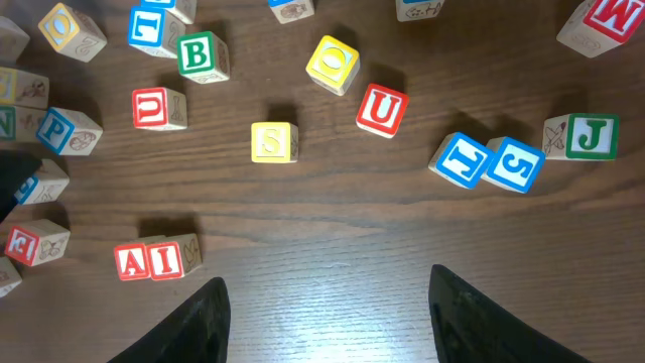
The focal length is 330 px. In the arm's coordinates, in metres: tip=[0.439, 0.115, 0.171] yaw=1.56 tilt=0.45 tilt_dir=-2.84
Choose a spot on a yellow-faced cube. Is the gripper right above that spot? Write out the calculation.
Yellow-faced cube: at (274, 135)
Going straight down, the gripper lands at: (352, 222)
Error right in the picture ≈ -0.057 m
Error up in the picture ≈ 0.068 m
Picture right, in the arm's axes = (cos(yaw), sin(yaw)) = (cos(1.56), sin(1.56)) = (0.011, 1.000)
Picture up, in the arm's axes = (-sin(yaw), cos(yaw)) = (-1.000, 0.011)
Move = error right · picture right + error up · picture up = -0.057 · (0.011, 1.000) + 0.068 · (-1.000, 0.011) = (-0.069, -0.056) m
Goal = tip + move = (0.439, 0.115) + (-0.069, -0.056) = (0.370, 0.059) m
Length of the move = √((-0.069)² + (-0.056)²) = 0.089 m
Lined up (within 0.02 m)? 0.089 ≥ 0.02, so no
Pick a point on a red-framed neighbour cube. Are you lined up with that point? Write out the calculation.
Red-framed neighbour cube: at (381, 112)
Going straight down, the gripper lands at: (352, 222)
Error right in the picture ≈ 0.022 m
Error up in the picture ≈ 0.083 m
Picture right, in the arm's axes = (cos(yaw), sin(yaw)) = (cos(1.56), sin(1.56)) = (0.011, 1.000)
Picture up, in the arm's axes = (-sin(yaw), cos(yaw)) = (-1.000, 0.011)
Move = error right · picture right + error up · picture up = 0.022 · (0.011, 1.000) + 0.083 · (-1.000, 0.011) = (-0.083, 0.023) m
Goal = tip + move = (0.439, 0.115) + (-0.083, 0.023) = (0.356, 0.138) m
Length of the move = √((-0.083)² + 0.023²) = 0.086 m
Lined up (within 0.02 m)? 0.086 ≥ 0.02, so no
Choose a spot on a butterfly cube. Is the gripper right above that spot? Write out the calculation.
Butterfly cube: at (38, 238)
Going straight down, the gripper lands at: (352, 222)
Error right in the picture ≈ -0.270 m
Error up in the picture ≈ -0.016 m
Picture right, in the arm's axes = (cos(yaw), sin(yaw)) = (cos(1.56), sin(1.56)) = (0.011, 1.000)
Picture up, in the arm's axes = (-sin(yaw), cos(yaw)) = (-1.000, 0.011)
Move = error right · picture right + error up · picture up = -0.270 · (0.011, 1.000) + (-0.016) · (-1.000, 0.011) = (0.013, -0.270) m
Goal = tip + move = (0.439, 0.115) + (0.013, -0.270) = (0.452, -0.155) m
Length of the move = √(0.013² + (-0.270)²) = 0.270 m
Lined up (within 0.02 m)? 0.270 ≥ 0.02, so no
